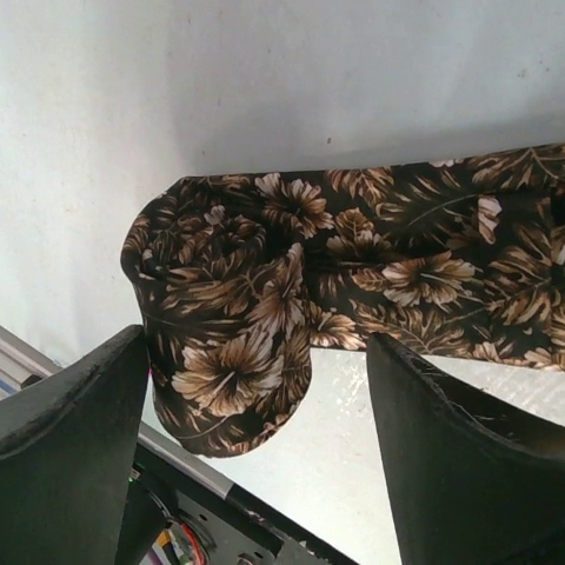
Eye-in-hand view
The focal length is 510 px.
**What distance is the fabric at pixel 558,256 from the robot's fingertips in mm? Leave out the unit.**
82

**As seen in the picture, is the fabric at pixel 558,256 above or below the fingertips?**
above

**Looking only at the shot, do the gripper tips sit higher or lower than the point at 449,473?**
higher

